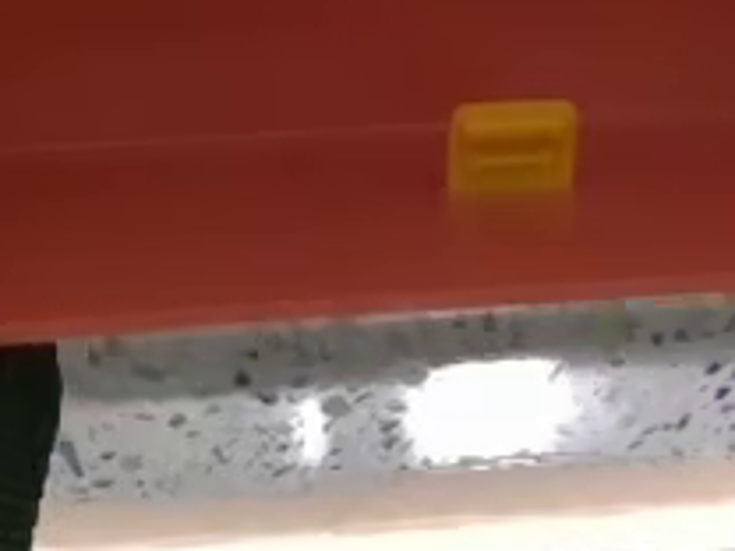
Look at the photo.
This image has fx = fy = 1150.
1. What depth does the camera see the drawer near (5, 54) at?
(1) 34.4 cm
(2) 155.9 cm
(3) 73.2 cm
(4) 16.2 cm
4
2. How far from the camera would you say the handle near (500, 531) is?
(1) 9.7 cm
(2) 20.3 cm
2
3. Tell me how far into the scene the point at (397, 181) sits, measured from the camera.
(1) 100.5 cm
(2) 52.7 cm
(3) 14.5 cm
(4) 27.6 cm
3
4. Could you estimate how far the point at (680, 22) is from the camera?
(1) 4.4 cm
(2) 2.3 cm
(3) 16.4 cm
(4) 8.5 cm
3
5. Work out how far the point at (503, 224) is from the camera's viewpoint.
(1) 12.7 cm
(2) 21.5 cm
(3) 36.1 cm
1
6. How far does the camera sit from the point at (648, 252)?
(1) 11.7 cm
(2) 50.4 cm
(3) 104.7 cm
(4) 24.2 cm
1
